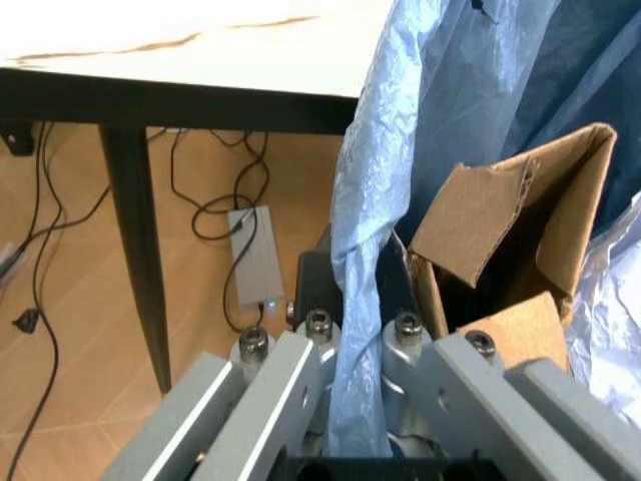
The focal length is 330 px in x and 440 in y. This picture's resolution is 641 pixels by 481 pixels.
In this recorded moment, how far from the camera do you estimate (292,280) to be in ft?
3.40

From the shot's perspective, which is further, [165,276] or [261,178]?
[261,178]

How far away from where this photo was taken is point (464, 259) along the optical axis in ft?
0.34

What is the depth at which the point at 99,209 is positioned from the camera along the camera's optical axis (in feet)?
3.41

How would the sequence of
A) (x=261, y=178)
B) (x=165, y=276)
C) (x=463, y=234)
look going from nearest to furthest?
(x=463, y=234), (x=165, y=276), (x=261, y=178)

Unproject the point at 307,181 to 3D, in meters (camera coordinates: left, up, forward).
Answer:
(0.041, 0.179, 1.244)

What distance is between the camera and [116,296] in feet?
3.08

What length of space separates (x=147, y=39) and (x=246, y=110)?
80 mm

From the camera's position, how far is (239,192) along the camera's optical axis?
1.16 metres

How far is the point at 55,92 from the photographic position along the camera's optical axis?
225 millimetres

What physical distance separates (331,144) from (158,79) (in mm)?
1157

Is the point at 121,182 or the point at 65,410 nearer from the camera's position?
the point at 121,182

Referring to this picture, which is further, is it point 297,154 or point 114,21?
point 297,154

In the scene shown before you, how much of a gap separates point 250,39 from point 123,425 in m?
0.84

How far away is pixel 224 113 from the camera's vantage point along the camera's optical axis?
254 mm

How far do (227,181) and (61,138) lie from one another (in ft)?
1.92

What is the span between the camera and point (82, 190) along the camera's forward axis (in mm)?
1058

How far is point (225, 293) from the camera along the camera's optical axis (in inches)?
38.86

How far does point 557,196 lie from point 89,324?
1074 millimetres

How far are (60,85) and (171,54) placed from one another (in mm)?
75

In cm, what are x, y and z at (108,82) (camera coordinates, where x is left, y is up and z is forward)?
(14.8, 8.5, 22.5)

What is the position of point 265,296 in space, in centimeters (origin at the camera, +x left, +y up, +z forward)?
(16.0, -11.8, 98.6)

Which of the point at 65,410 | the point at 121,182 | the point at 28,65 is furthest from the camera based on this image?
the point at 65,410
